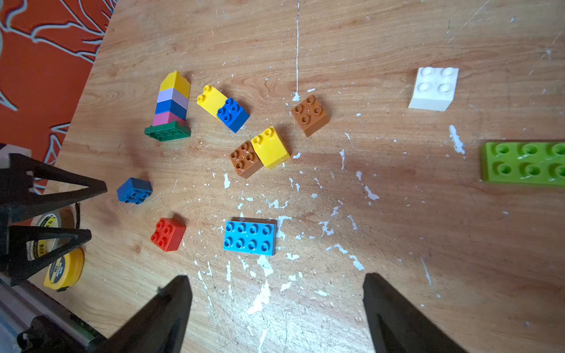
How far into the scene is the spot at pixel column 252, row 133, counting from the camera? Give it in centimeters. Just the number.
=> 27.6
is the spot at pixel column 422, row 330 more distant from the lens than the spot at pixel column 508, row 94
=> No.
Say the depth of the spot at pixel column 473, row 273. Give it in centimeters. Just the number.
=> 16.1
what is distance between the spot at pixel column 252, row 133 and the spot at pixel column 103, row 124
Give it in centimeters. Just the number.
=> 36.8
